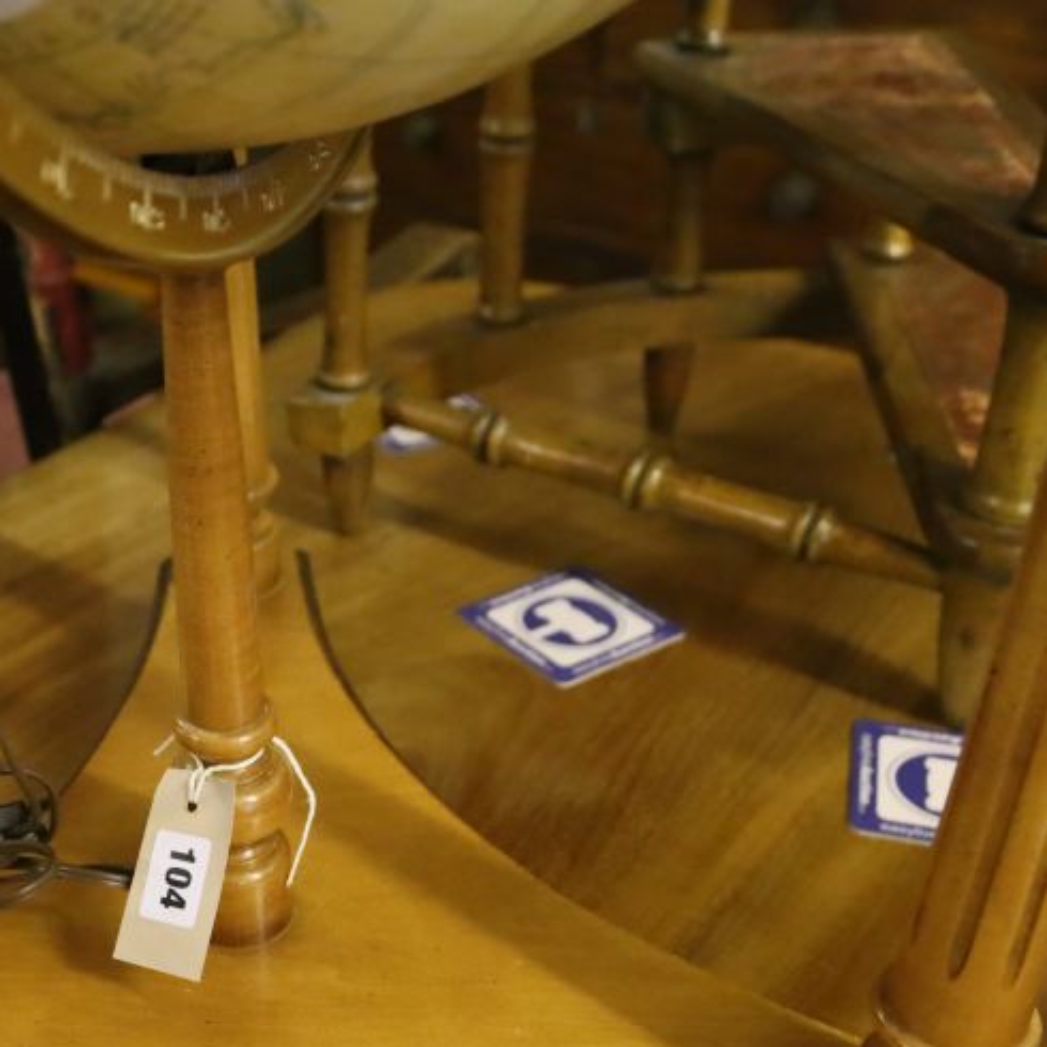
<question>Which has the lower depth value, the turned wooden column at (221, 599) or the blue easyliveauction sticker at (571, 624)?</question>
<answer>I'd say the turned wooden column.</answer>
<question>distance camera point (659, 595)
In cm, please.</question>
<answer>It's roughly 96.5 cm from the lens.</answer>
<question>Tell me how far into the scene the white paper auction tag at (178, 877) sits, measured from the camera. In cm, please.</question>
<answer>Somewhere near 67.1 cm.</answer>
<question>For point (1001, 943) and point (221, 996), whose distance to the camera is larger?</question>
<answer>It would be point (221, 996).</answer>
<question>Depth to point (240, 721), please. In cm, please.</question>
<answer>It's roughly 66.8 cm from the lens.</answer>
